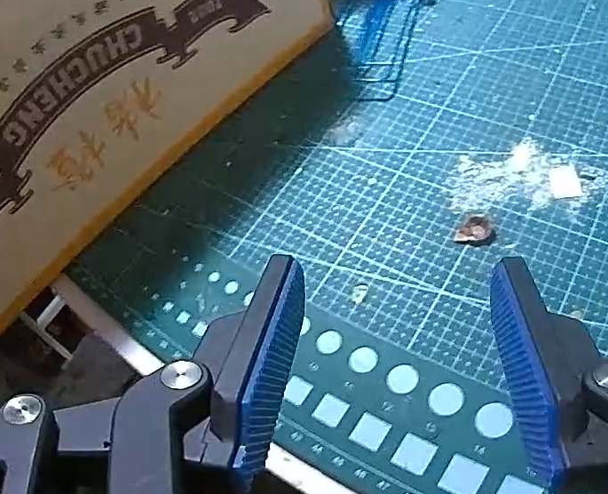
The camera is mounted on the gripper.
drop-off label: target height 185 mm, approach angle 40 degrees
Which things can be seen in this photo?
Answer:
Gripper jaws, cutting mat, printed cardboard box, blue wire object, white debris, small brown scrap
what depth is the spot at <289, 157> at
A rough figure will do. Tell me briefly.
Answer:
I'd estimate 291 mm.
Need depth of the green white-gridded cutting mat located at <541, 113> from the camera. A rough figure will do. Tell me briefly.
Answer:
Estimated at 259 mm.
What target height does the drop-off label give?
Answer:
185 mm
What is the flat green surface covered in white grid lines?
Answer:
A cutting mat
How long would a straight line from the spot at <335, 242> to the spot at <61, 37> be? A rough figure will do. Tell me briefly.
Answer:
It's about 158 mm.
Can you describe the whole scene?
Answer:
A gripper with two dark, blue-lined jaws is open above a green gridded work surface. A printed cardboard box stands at the left, and a blue wire object sits near the top. White powdery debris and a small reddish-brown scrap lie towards the right.
